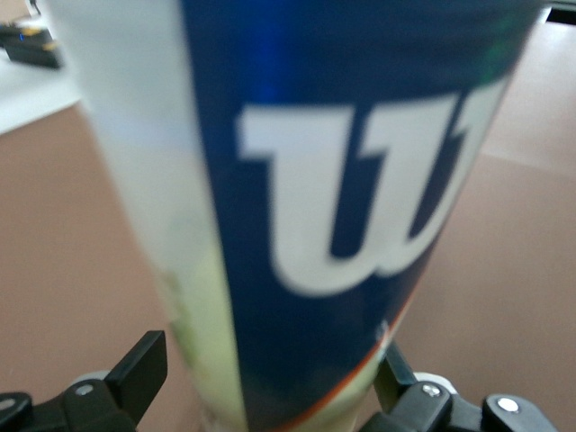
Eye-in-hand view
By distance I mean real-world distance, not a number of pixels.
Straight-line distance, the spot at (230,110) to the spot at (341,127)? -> about 24 millimetres
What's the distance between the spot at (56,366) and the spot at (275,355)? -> about 172 millimetres
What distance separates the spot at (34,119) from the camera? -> about 429 millimetres
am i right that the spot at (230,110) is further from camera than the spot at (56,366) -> no
